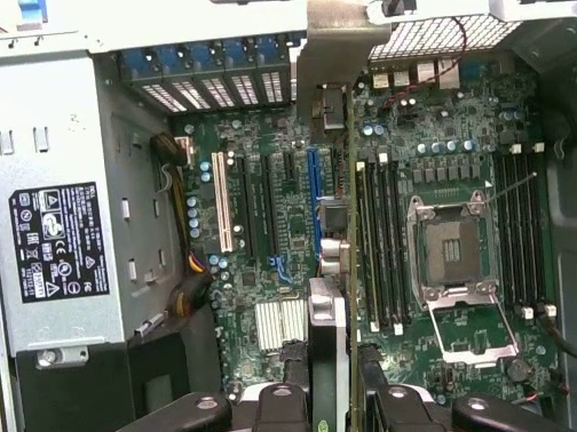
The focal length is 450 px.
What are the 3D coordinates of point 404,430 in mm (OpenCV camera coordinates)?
(24, 44, 90)

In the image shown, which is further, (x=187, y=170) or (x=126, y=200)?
(x=187, y=170)

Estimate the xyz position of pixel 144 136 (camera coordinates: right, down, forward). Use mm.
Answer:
(-105, -58, 335)

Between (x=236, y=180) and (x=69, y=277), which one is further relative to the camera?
(x=236, y=180)

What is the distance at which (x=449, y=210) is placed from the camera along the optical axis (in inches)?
15.56

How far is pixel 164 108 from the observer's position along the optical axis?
367mm

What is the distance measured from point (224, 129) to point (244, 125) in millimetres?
18

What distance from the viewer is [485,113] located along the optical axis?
395 mm

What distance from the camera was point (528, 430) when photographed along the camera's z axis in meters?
0.09

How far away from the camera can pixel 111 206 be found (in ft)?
0.87

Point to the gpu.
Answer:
(325, 337)

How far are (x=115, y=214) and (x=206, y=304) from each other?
13.0 cm

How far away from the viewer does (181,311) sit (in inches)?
13.12

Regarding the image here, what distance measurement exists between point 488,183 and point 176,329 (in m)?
0.29

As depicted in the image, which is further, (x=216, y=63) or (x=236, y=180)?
(x=236, y=180)

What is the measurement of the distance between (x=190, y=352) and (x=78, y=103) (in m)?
0.17

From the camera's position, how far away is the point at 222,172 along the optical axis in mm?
388

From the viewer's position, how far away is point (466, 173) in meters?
0.39
